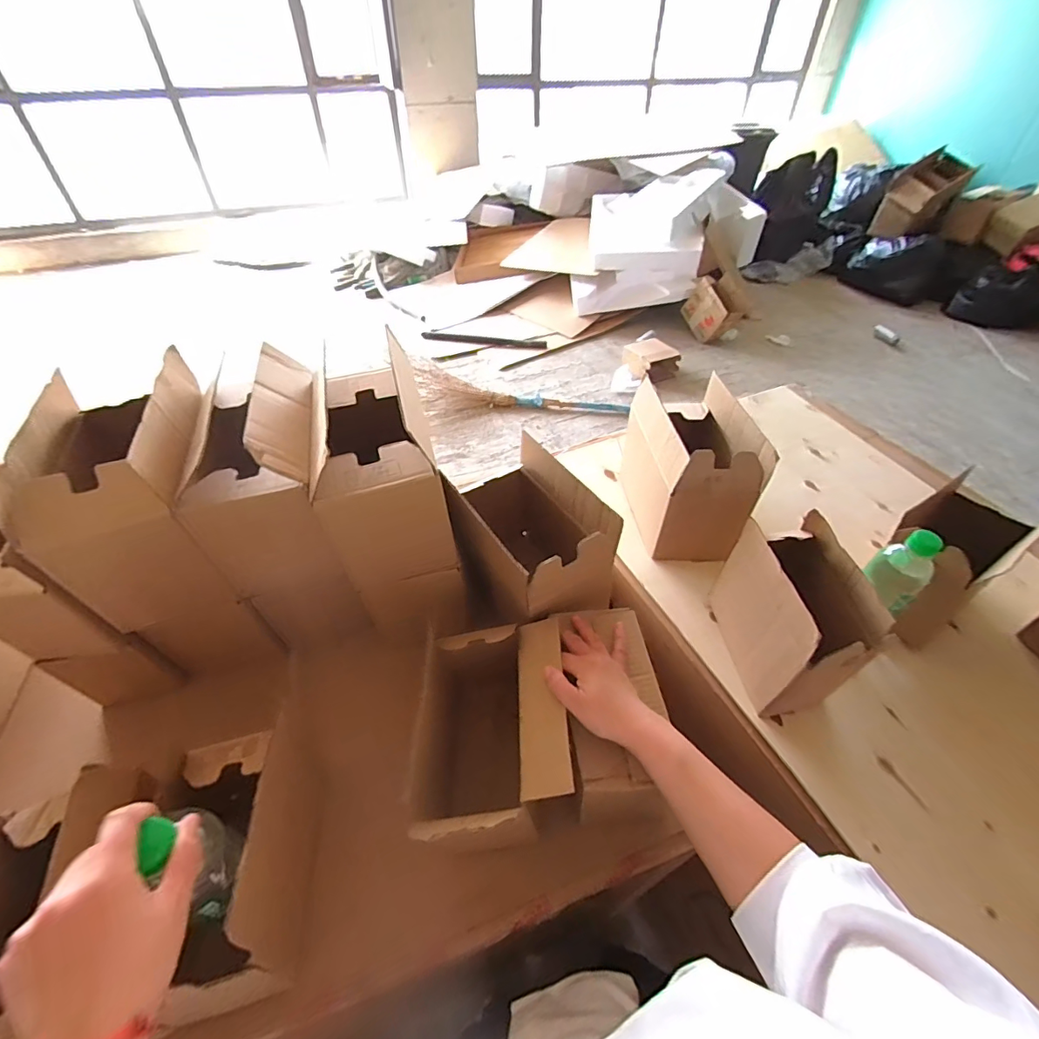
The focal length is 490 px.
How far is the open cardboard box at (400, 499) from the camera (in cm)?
65.3
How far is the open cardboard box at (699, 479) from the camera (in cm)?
82.0
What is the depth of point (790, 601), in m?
0.581
